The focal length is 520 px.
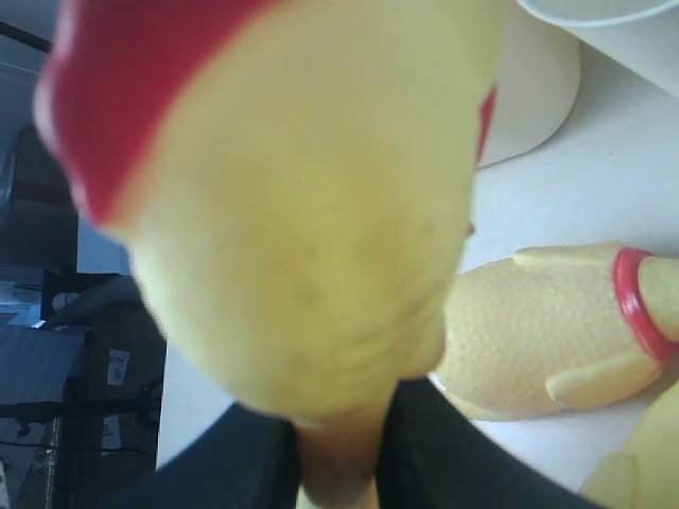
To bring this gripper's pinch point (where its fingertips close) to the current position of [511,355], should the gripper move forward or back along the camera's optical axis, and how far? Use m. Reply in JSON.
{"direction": "forward", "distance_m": 0.138}

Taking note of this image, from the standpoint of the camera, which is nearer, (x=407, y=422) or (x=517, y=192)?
(x=407, y=422)

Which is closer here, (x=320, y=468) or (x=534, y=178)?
(x=320, y=468)

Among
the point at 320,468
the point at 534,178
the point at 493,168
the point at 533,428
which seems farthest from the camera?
the point at 493,168

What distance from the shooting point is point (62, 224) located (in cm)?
164.1

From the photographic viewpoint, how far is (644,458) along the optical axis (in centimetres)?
20.3

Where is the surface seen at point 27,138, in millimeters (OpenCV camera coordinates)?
(-955, -290, 1624)

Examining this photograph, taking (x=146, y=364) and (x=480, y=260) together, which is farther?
(x=146, y=364)

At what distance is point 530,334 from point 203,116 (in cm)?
23.2

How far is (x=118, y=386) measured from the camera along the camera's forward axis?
5.707 ft

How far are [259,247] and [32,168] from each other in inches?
71.30

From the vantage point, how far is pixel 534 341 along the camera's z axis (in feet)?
0.83

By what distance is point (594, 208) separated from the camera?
0.31 metres

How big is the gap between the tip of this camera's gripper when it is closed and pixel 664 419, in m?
0.16

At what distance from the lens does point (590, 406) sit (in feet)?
0.85

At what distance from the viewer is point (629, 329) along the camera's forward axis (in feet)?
0.75

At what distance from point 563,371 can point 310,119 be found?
0.760 ft

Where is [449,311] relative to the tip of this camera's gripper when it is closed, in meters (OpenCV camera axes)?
(0.061, 0.011, 0.162)

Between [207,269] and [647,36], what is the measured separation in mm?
173

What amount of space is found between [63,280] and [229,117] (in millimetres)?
1925

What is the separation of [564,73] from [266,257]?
0.980 feet

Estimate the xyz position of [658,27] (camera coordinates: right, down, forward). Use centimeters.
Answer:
(9.9, -6.4, 16.3)

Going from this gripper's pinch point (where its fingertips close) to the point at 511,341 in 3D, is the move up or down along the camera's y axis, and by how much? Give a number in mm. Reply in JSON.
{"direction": "down", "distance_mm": 22}

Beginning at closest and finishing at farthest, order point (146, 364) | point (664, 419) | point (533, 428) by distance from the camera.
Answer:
point (664, 419) → point (533, 428) → point (146, 364)

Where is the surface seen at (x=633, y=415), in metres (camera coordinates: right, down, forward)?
(0.152, 0.094, 0.270)

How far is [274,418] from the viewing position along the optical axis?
8.1 cm

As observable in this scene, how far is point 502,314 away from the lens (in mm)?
263
